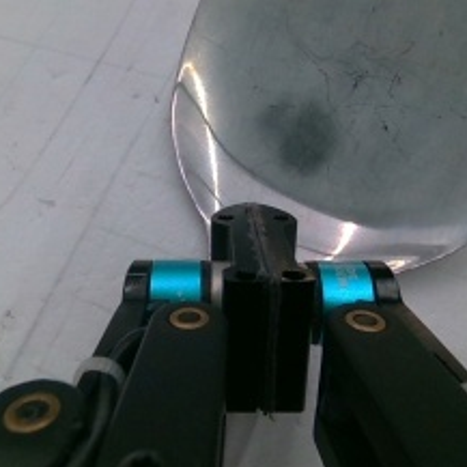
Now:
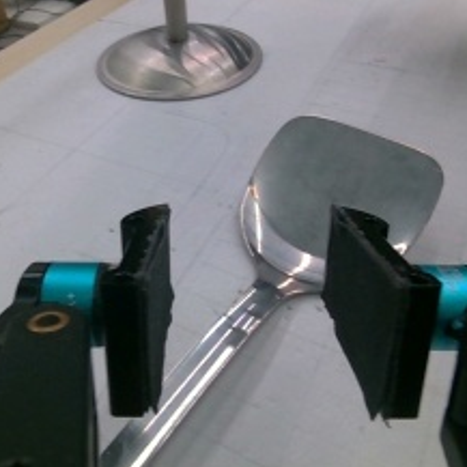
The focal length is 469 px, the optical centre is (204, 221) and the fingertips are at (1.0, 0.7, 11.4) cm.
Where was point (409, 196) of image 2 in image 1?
out of view
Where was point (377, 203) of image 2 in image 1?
[452, 80]
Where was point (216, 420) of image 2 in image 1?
out of view
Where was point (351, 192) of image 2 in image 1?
[396, 58]
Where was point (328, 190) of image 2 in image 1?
[345, 55]
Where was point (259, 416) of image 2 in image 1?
out of view
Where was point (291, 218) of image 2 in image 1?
[272, 120]
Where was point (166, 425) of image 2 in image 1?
out of view
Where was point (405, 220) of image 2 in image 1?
out of view
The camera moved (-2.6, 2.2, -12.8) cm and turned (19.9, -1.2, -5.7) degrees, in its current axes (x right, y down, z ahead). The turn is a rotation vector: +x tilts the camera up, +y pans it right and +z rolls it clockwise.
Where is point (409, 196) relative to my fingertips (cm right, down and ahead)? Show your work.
In image 1: out of view, so can't triangulate
Estimated depth ≈ 23.5 cm
Right of the camera = (x − centre x) × depth / focal length = (409 − 204) × 23.5 / 469 = 10.3 cm
Down from the camera = (y − centre y) × depth / focal length = (196 − 221) × 23.5 / 469 = -1.3 cm
From the fingertips = (right, down, depth) − fingertips = (10.3, -1.3, 23.5) − (1.0, 0.7, 11.4) = (9.3, -2.0, 12.1) cm
Between the fingers? no
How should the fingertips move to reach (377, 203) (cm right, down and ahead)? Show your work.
In image 1: (452, 80)
Lens distortion: small
With the camera's turn undone = (452, 80) rotated by (-19.9, 1.2, 5.7) degrees = (461, 271)
Parallax in x = 461 − 377 = 84 px
Pixels from centre = 461 − 204 = 257 px
Depth = (focal length × move right − pixels from centre × move ahead) / parallax = (469 × (-2.6) − 257 × (-12.8)) / 84 = (-1219.4 − (-3289.6)) / 84 = 2070.2 / 84 = 24.6 cm
Right of the camera = (x − centre x) × depth / focal length = (377 − 204) × 24.6 / 469 = 9.1 cm
Down from the camera = (y − centre y) × depth / focal length = (203 − 221) × 24.6 / 469 = -0.9 cm
From the fingertips = (right, down, depth) − fingertips = (9.1, -0.9, 24.6) − (1.0, 0.7, 11.4) = (8.1, -1.6, 13.2) cm
Between the fingers? no
